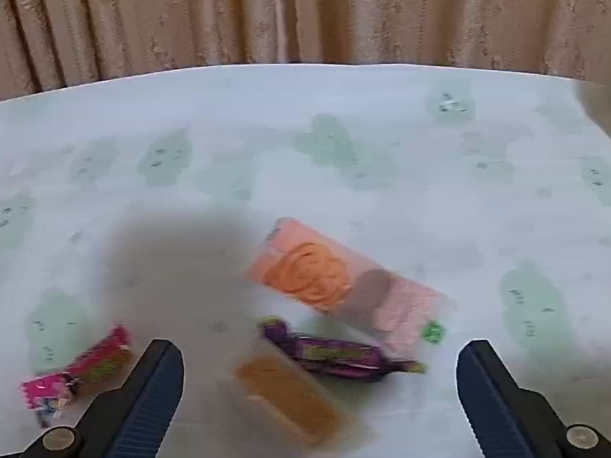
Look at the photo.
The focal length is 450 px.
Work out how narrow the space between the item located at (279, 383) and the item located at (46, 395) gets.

approx. 0.058 metres

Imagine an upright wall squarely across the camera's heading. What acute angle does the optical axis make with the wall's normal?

approx. 46°

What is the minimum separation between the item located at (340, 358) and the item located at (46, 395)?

approx. 0.069 metres

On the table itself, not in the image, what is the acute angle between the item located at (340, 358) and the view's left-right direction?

approx. 22°

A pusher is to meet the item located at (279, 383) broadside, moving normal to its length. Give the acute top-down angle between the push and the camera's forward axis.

approx. 42°

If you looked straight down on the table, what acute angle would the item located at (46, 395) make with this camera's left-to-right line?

approx. 40°

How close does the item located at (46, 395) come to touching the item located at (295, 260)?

approx. 0.075 metres

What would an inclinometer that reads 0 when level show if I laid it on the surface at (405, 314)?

approx. 10°

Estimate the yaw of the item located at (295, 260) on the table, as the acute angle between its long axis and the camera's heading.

approx. 53°

